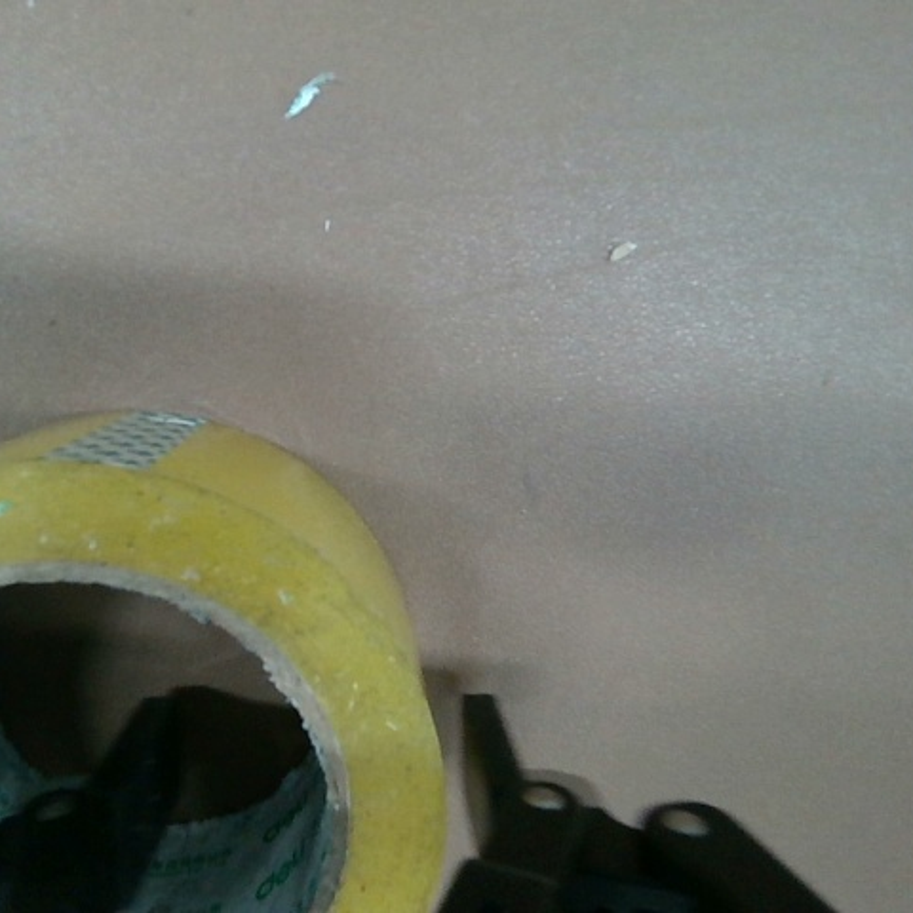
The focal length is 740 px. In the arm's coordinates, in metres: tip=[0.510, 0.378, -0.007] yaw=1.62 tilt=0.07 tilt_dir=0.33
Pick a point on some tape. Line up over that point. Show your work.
Tape: pixel (231, 531)
Spot straight below the gripper: (319, 727)
Error right in the picture ~ -0.008 m
Error up in the picture ~ 0.061 m
Picture right, in the arm's axes = (cos(yaw), sin(yaw)) = (cos(1.62), sin(1.62)) = (-0.049, 0.999)
Picture up, in the arm's axes = (-sin(yaw), cos(yaw)) = (-0.999, -0.049)
Move = error right * picture right + error up * picture up = -0.008 * (-0.049, 0.999) + 0.061 * (-0.999, -0.049) = (-0.061, -0.011) m
Target = tip + move = (0.510, 0.378) + (-0.061, -0.011) = (0.449, 0.367) m
Distance to move = sqrt((-0.061)**2 + (-0.011)**2) = 0.062 m
Lined up before moving (within 0.02 m)? 0.062 >= 0.02, so no
